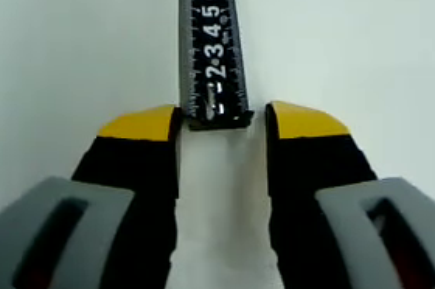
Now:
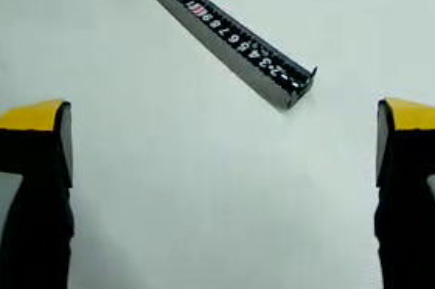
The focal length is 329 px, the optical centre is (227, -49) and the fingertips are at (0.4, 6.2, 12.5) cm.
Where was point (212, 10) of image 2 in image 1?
out of view
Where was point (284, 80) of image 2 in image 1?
[214, 92]
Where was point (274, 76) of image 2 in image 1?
[206, 77]
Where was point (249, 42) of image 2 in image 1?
[220, 11]
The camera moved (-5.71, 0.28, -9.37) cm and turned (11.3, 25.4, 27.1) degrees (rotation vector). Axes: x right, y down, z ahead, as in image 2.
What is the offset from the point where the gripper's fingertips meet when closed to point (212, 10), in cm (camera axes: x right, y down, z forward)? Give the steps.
Match in image 1: out of view, so can't triangulate
Depth: about 24.8 cm
Right of the camera = (x - centre x) * depth / focal length = (212 - 227) * 24.8 / 329 = -1.1 cm
Down from the camera = (y - centre y) * depth / focal length = (10 - (-49)) * 24.8 / 329 = 4.4 cm
From the fingertips = (right, down, depth) - fingertips = (-1.1, 4.4, 24.8) - (0.4, 6.2, 12.5) = (-1.5, -1.8, 12.3) cm
Would closing now pinch that exact spot? no
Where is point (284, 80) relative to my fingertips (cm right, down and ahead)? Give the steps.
Match in image 1: (214, 92)
Lens distortion: significant, but it mostly cancels in the depth
Corrected for the turn = (214, 92) rotated by (-11.3, -25.4, -27.1) degrees = (152, 217)
Disparity in y = 217 - 80 = 137 px
Pixels from centre = 217 - (-49) = 266 px
Depth = (focal length * move down - pixels from centre * move ahead) / disparity = (329 * 0.28 - 266 * (-9.37)) / 137 = (92.12 - (-2492.42)) / 137 = 2584.54 / 137 = 18.9 cm
Right of the camera: about 3.5 cm
Down from the camera: about 7.9 cm
From the fingertips = (right, down, depth) - fingertips = (3.5, 7.9, 18.9) - (0.4, 6.2, 12.5) = (3.1, 1.7, 6.4) cm
Would closing now pinch that exact spot? no
